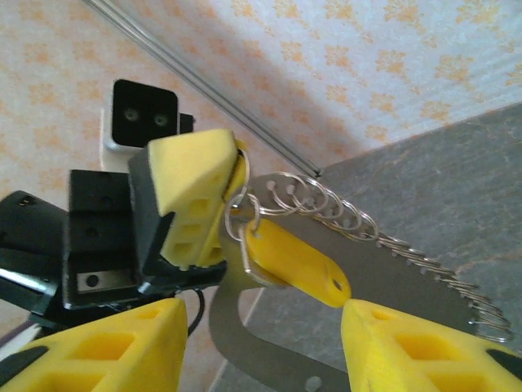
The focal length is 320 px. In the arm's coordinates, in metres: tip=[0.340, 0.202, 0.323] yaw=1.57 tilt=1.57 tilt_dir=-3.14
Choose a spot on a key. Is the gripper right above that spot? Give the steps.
Key: at (293, 265)
Where the gripper would land: below the image
Error right in the image ~ 0.001 m
Error up in the image ~ 0.032 m
Image right, in the arm's axes = (cos(yaw), sin(yaw)) = (cos(1.57), sin(1.57)) = (0.001, 1.000)
Image up, in the arm's axes = (-sin(yaw), cos(yaw)) = (-1.000, 0.001)
Move = error right * image right + error up * image up = 0.001 * (0.001, 1.000) + 0.032 * (-1.000, 0.001) = (-0.032, 0.001) m
New position = tip + move = (0.340, 0.202) + (-0.032, 0.001) = (0.308, 0.203) m
Length of the move = sqrt((-0.032)**2 + 0.001**2) = 0.032 m
Lined up (within 0.02 m)? 0.032 >= 0.02, so no
